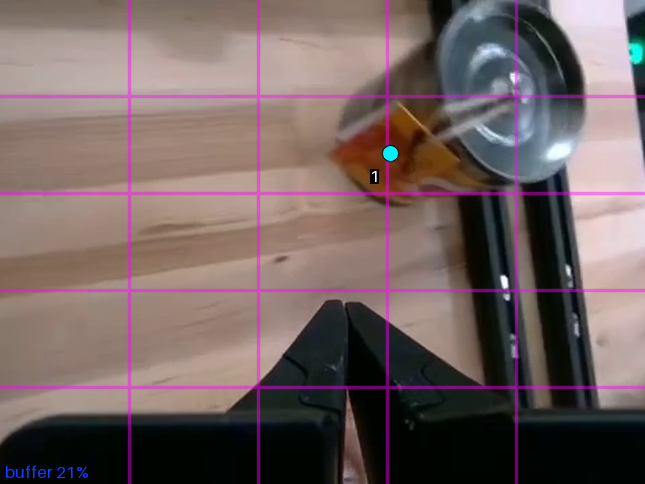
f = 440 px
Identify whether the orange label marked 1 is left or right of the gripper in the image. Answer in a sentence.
In this image, the orange label marked 1 sits on the gripper's right.
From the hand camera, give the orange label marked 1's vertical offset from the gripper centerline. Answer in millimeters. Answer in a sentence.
In the tool frame, the up-or-down offset from the tool line to the orange label marked 1 is 22 millimeters up.
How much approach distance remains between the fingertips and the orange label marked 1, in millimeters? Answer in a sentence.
Only counting the approach direction, the orange label marked 1 is forward of the fingertip plane by 117 millimeters.
